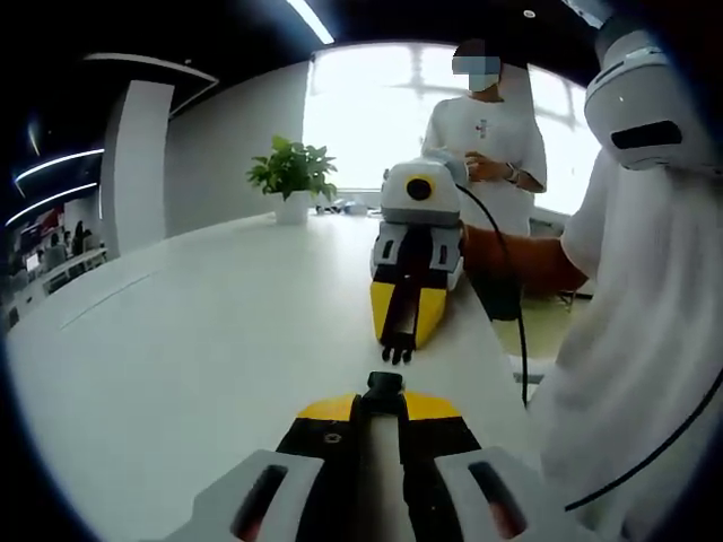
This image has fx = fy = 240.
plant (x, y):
[292, 176]
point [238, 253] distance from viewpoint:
45 cm.
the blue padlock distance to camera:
No blue padlock in view.
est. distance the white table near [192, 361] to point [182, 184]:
347 cm.
